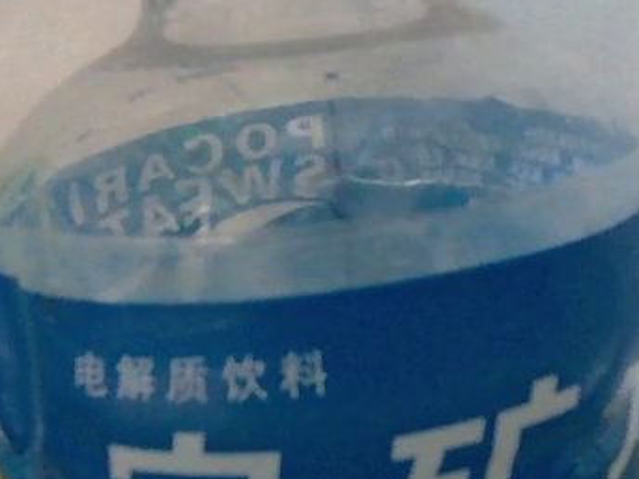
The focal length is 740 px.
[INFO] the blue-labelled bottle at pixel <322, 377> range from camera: 6 cm
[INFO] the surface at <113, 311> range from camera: 6 cm
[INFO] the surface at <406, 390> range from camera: 6 cm
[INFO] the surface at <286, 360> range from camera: 6 cm
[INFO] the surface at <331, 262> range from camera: 6 cm
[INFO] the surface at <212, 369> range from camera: 6 cm
